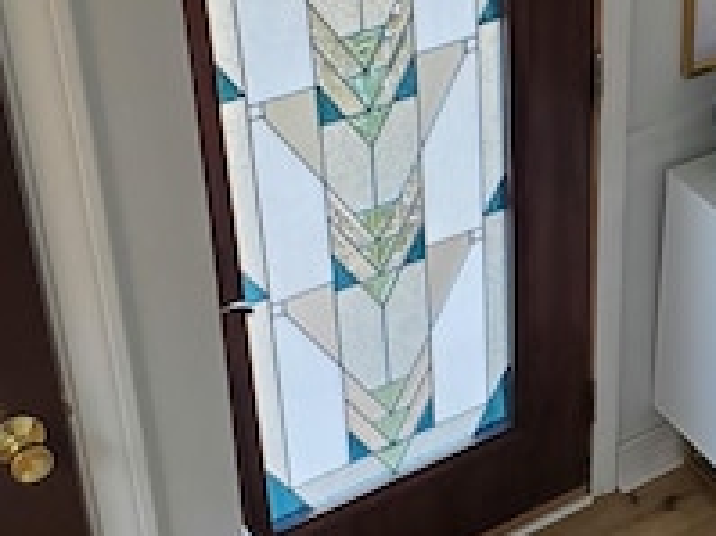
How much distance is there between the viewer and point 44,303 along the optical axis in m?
2.24

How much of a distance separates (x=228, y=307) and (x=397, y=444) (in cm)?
54

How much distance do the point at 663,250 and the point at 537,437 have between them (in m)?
0.43

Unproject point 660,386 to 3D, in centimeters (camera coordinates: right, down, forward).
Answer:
(57, 23, 347)

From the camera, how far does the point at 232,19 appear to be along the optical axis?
103 inches

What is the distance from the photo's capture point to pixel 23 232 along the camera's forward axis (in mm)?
2164

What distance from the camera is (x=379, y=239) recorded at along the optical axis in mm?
2985

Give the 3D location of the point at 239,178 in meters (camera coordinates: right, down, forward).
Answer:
(-0.17, -0.13, 2.76)

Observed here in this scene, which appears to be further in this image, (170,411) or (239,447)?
(239,447)

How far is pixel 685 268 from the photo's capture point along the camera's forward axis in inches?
128

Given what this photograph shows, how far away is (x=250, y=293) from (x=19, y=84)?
2.86 feet

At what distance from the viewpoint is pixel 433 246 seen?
10.0 feet

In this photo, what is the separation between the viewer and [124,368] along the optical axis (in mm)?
2326

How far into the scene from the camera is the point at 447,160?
2.98 meters

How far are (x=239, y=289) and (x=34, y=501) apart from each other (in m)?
0.59

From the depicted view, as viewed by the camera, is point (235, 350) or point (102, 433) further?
point (235, 350)

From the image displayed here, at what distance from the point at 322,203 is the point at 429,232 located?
0.24m

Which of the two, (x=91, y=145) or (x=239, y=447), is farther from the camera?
(x=239, y=447)

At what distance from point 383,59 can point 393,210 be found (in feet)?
0.91

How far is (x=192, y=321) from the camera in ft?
7.73

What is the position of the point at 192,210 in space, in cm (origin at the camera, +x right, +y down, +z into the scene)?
(-19, -7, 225)
